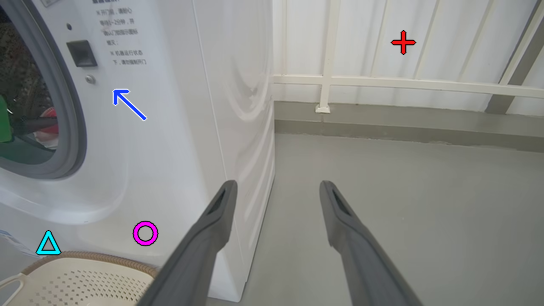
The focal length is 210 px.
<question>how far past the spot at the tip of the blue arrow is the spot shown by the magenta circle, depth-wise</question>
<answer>5.2 inches</answer>
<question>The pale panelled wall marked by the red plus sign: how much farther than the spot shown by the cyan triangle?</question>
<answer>21.6 inches</answer>
